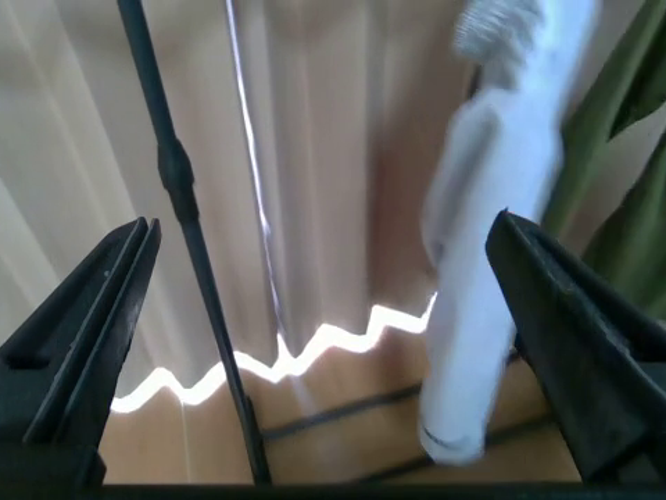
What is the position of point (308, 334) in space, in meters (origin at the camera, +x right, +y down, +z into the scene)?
(-0.066, 0.219, 1.181)

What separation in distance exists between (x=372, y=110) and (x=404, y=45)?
4.49 inches

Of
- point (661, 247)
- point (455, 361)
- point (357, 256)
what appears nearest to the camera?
point (455, 361)

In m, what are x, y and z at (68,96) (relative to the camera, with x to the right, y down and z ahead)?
(-0.383, -0.223, 0.621)

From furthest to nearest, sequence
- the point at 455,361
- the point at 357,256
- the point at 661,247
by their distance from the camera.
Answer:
1. the point at 357,256
2. the point at 661,247
3. the point at 455,361

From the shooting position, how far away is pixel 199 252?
1.627ft

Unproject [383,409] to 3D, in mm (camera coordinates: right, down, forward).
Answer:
(124, 399, 1152)

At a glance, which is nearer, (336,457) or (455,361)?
(455,361)

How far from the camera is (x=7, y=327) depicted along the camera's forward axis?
3.025 feet

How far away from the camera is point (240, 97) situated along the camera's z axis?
704 mm

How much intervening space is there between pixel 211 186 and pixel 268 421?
0.646 metres

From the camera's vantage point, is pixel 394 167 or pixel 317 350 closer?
pixel 394 167

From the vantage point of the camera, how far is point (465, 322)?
0.526 m

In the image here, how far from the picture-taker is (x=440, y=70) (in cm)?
78.7

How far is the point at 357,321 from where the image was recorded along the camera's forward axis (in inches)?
47.36

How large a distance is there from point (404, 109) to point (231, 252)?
1.420ft

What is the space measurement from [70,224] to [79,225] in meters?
0.018

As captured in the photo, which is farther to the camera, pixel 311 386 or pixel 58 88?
pixel 311 386

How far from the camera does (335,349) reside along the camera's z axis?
1.255 m

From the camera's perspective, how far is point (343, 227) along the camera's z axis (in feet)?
3.153

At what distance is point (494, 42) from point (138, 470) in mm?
1182

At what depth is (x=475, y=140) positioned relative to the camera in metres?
0.388

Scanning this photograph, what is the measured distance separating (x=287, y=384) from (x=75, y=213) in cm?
69.2
